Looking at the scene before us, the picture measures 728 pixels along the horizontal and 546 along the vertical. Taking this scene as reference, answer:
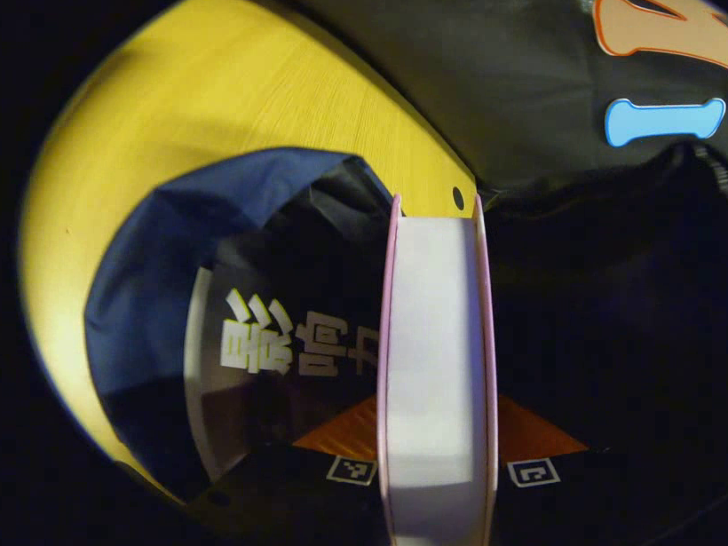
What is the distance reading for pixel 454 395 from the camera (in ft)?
0.247

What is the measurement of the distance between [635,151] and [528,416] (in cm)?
58.1

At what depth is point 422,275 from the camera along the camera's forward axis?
9.5 cm

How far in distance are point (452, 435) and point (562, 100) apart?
46.2cm

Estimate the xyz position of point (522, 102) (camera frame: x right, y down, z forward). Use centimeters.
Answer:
(21.1, -29.0, 29.9)

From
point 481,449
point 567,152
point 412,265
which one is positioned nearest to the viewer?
point 481,449

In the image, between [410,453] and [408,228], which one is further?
[408,228]

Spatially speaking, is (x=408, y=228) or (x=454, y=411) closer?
(x=454, y=411)

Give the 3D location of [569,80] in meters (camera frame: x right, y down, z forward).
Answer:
(0.242, -0.295, 0.215)

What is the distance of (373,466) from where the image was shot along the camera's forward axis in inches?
2.76

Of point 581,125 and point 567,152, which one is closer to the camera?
point 581,125

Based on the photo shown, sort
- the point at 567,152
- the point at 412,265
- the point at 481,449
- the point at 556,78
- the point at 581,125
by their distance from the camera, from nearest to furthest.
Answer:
the point at 481,449, the point at 412,265, the point at 556,78, the point at 581,125, the point at 567,152

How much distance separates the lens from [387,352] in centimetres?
8.5

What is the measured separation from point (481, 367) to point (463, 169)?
0.599 meters

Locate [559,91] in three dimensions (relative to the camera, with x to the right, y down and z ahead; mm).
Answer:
(246, -293, 247)

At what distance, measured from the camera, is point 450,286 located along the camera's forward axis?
3.58 inches

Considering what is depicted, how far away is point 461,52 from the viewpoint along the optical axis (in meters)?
0.234

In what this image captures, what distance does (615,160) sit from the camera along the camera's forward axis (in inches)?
13.93

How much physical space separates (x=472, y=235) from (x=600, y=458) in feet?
0.333

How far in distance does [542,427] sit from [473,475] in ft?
0.125

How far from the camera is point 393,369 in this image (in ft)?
0.271

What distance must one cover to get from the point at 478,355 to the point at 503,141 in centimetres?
50.0

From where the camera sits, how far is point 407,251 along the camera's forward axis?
0.326 feet
